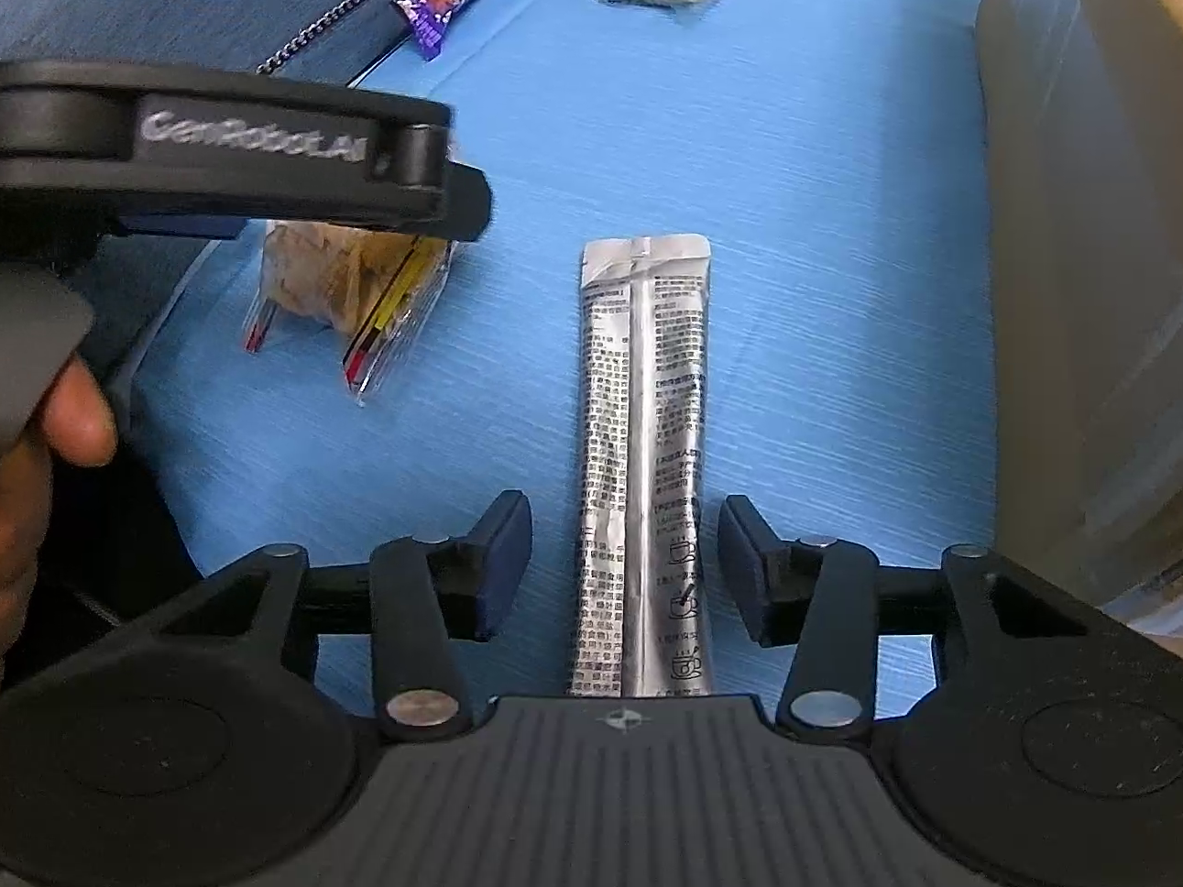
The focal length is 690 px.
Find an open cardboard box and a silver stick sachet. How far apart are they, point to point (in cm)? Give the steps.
Open cardboard box: pixel (1165, 248), depth ≈ 9.7 cm
Silver stick sachet: pixel (644, 432), depth ≈ 18.1 cm
Difference in the image plane ≈ 10.3 cm
Depth difference = 18.1 - 9.7 = 8.4 cm
Distance = √(difference in the image plane² + depth difference²) = √(10.3² + 8.4²) = 13.3 cm
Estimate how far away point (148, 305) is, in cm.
21.9
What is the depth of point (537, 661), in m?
0.153
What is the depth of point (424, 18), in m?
0.312
